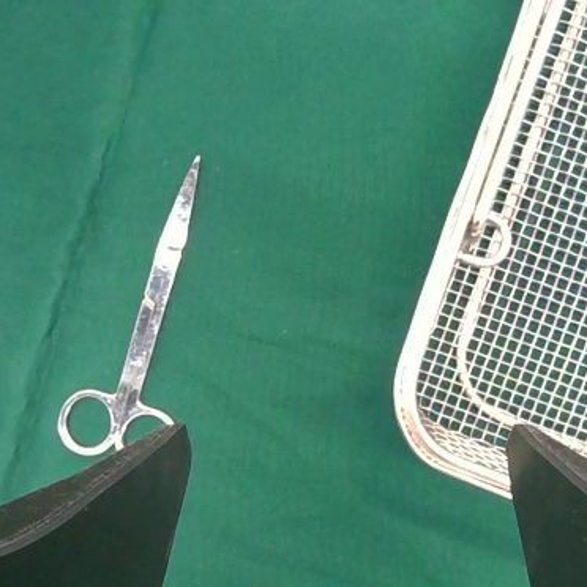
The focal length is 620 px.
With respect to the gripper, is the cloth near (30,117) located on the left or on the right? left
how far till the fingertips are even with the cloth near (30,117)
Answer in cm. about 17.1 cm
